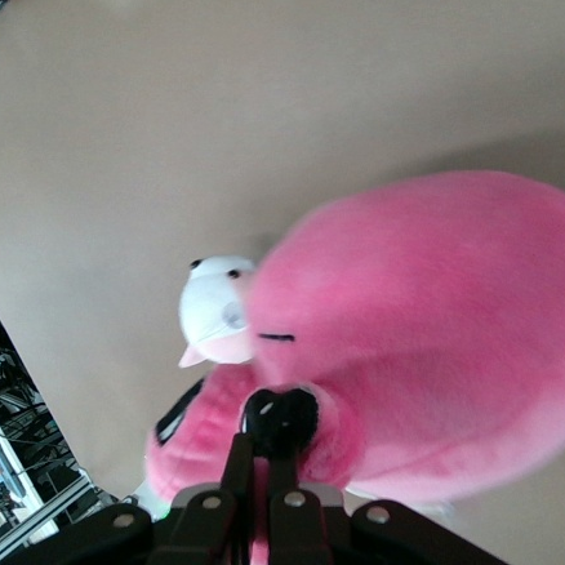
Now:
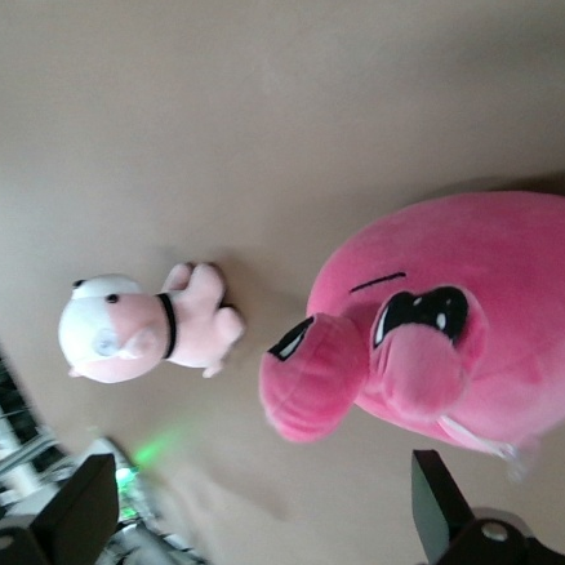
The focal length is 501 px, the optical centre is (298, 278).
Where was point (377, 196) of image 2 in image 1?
[518, 132]
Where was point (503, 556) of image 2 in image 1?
on the gripper
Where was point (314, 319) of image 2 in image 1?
moved
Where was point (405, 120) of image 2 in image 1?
[554, 47]
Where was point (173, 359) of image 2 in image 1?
hidden
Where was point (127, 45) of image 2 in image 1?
[228, 31]
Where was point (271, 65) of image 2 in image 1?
[399, 19]
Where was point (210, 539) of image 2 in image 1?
hidden
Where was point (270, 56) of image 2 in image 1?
[398, 10]
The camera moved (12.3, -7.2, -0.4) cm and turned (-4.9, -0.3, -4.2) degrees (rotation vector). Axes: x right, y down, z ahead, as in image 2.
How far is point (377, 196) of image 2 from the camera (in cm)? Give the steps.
Same point in image 1: (518, 132)
Lens distortion: small
Without the rotation = (518, 132) rotated by (4.9, 0.3, 4.2) degrees = (539, 101)
Disparity in x = 539 - 377 = 162 px
Pixels from centre = 539 - 298 = 241 px
Depth = (focal length · move right - pixels from centre · move ahead) / disparity = (501 · 12.3 - 241 · (-0.4)) / 162 = (6162.3 - (-96.4)) / 162 = 6258.7 / 162 = 38.6 cm
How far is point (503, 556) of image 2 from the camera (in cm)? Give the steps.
Same point in image 1: it moves with the camera, so can't triangulate
Estimated depth ≈ 9.6 cm
